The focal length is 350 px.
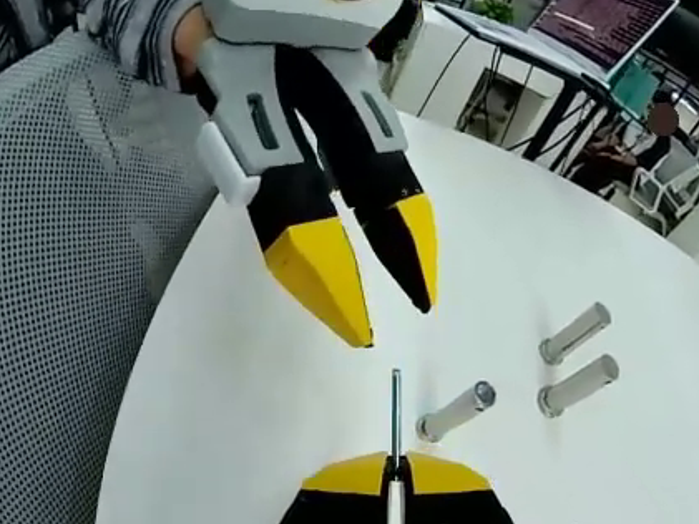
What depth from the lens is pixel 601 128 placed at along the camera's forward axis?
1671 mm

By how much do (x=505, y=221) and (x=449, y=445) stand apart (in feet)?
0.838

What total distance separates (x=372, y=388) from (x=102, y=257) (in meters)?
0.192

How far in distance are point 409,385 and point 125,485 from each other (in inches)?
7.05

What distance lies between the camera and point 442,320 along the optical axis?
0.804 ft

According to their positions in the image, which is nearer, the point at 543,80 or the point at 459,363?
the point at 459,363

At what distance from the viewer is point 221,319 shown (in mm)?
207

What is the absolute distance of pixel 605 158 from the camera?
5.509 feet

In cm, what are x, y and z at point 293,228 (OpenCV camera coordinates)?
(-1.8, -1.1, 11.1)

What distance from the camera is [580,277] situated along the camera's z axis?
1.081ft

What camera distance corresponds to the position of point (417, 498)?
7.5cm

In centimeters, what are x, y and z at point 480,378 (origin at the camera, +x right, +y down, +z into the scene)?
(9.0, 7.9, 22.0)

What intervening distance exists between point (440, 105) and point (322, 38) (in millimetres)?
1888

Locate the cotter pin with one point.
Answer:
(395, 410)

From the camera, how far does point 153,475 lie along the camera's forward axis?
136mm

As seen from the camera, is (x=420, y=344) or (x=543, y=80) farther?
(x=543, y=80)

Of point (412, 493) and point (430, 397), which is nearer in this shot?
point (412, 493)

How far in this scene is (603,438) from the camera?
20.3 cm
